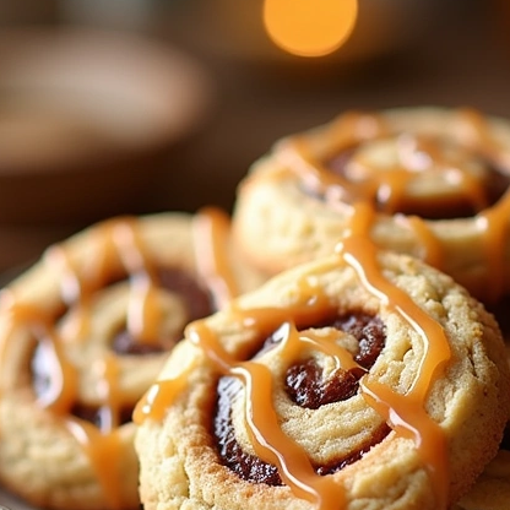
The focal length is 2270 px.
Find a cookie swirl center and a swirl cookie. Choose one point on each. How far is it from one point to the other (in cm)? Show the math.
Cookie swirl center: pixel (305, 389), depth ≈ 43.4 cm
Swirl cookie: pixel (324, 416), depth ≈ 42.8 cm
Gap in the image plane ≈ 0.6 cm
Depth gap = 43.4 - 42.8 = 0.6 cm
Total distance = √(gap in the image plane² + depth gap²) = √(0.6² + 0.6²) = 0.8 cm
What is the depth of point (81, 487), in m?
0.464
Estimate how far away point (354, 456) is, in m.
0.422
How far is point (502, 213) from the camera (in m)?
0.473
